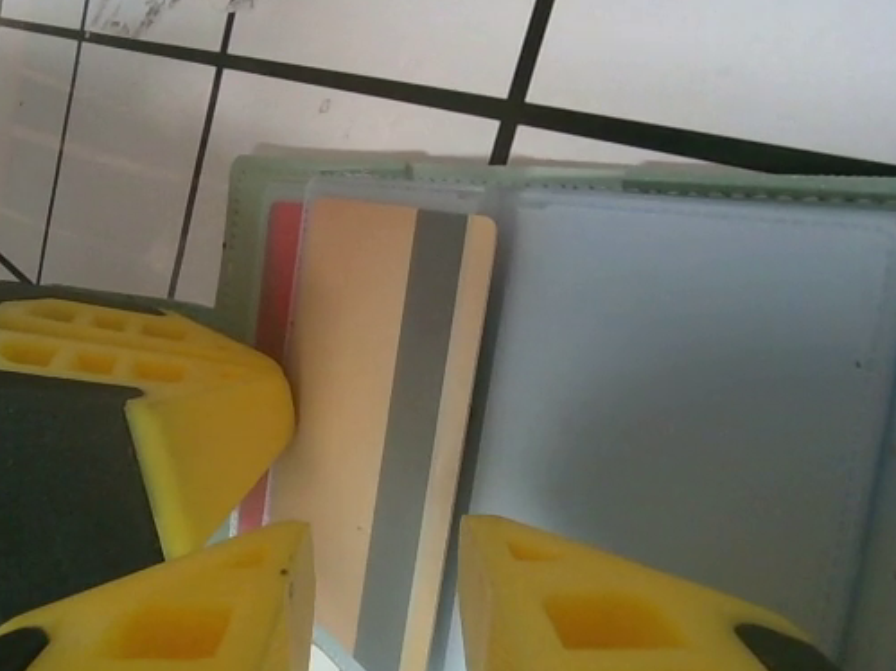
The red card at (x=279, y=268), left or right of the fingertips, and how much? Report lengths in centimetres. Answer: Left by 2.3 cm.
How far left or right should I steer the arm to line up with the striped credit card at (x=354, y=375)? Report lengths in centimetres. Answer: Left by 0.5 cm.
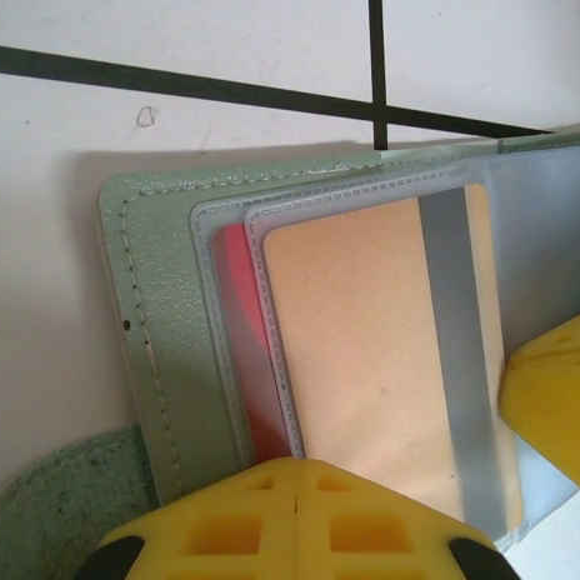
The red card at (x=235, y=314), left or right of the fingertips, and how much? Report lengths in centimetres. Answer: Left by 1.1 cm.
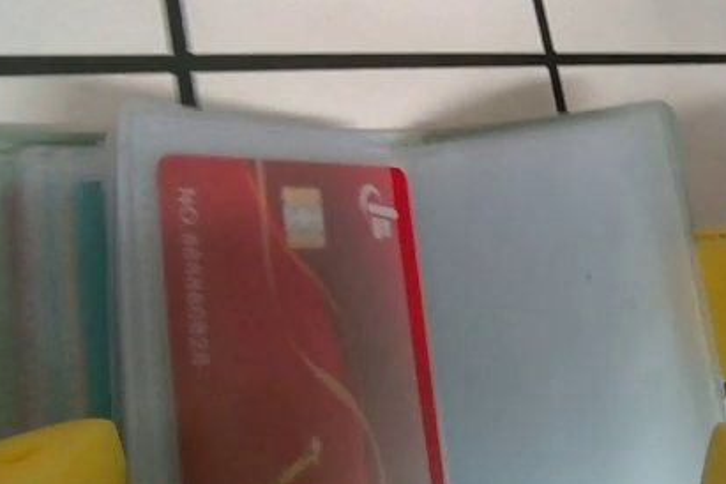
The red credit card at (x=295, y=371), left or right of the fingertips, and how much? Report lengths in centimetres. Answer: Left by 2.0 cm.
